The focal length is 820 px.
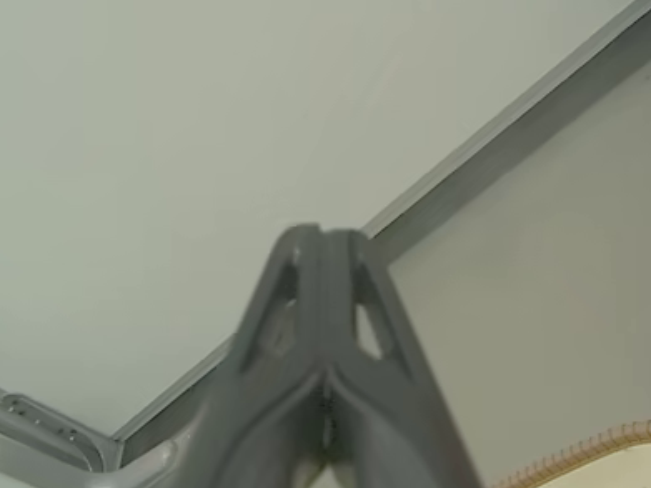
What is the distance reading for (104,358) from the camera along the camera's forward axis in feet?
3.555

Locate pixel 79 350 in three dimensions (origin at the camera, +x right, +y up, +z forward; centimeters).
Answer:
(-32.4, -13.9, 107.0)

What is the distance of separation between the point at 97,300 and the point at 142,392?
172 mm

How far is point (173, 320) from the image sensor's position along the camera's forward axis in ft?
3.424

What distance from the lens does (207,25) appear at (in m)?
0.801

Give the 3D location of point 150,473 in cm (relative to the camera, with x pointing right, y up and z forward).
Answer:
(-21.8, -28.4, 102.6)

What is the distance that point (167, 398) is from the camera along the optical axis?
1.135 m

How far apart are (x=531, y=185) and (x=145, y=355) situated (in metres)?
0.542

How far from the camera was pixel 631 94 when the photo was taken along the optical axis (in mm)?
848

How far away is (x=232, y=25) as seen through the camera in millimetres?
802

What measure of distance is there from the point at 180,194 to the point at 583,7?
473 mm

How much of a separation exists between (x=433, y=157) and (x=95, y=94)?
0.373m

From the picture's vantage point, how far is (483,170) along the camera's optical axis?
96.7cm

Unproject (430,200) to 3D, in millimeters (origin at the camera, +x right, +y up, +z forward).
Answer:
(128, 55, 1019)

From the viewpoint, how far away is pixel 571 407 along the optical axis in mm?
704

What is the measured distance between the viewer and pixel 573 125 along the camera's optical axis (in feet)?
2.934
